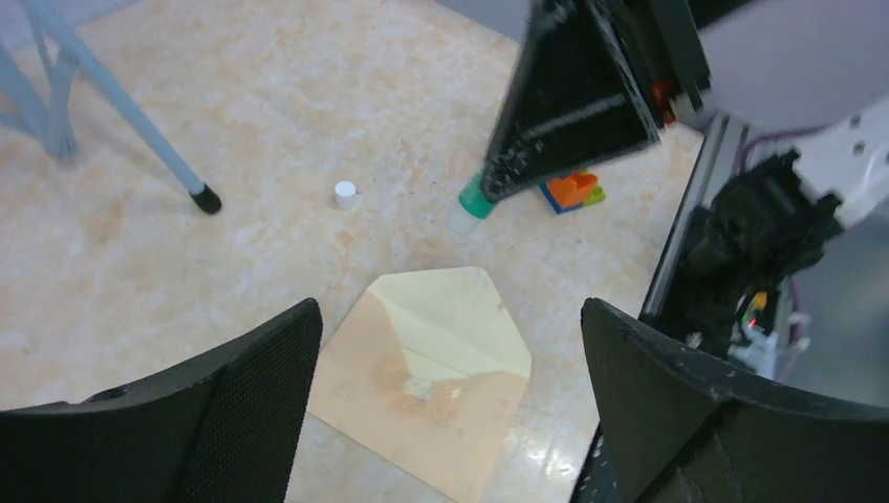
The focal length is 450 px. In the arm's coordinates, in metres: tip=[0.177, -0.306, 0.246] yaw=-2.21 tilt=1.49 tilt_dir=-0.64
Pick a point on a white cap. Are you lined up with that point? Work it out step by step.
White cap: pixel (345, 193)
Going straight down, the gripper lands at: (414, 458)
Offset right in the image ≈ -0.080 m
Offset up in the image ≈ 0.227 m
Image right, in the arm's axes = (cos(yaw), sin(yaw)) = (cos(-2.21), sin(-2.21)) = (-0.597, -0.803)
Image up, in the arm's axes = (-sin(yaw), cos(yaw)) = (0.803, -0.597)
Move = offset right × image right + offset up × image up = -0.080 × (-0.597, -0.803) + 0.227 × (0.803, -0.597) = (0.230, -0.071) m
Target = tip + move = (0.177, -0.306) + (0.230, -0.071) = (0.407, -0.377) m
Length of the move = √(0.230² + (-0.071)²) = 0.241 m
Lined up (within 0.02 m)? 0.241 ≥ 0.02, so no
